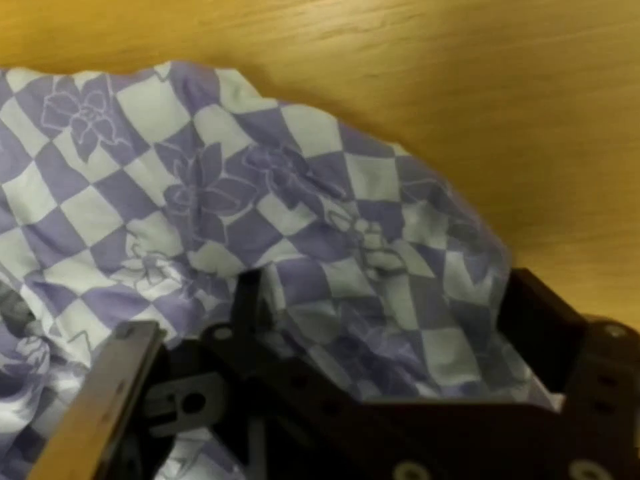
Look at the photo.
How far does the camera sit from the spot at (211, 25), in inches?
The camera is separated from the spot at (211, 25) by 6.2 in.
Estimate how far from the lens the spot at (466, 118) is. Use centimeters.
In camera coordinates, the spot at (466, 118) has a depth of 15.8 cm.
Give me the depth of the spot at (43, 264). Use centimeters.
The camera sees the spot at (43, 264) at a depth of 17.3 cm.
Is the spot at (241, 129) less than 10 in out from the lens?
yep
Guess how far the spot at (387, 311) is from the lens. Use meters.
In this image, the depth of the spot at (387, 311) is roughly 0.158 m.
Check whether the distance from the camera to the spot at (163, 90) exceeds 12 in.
nope
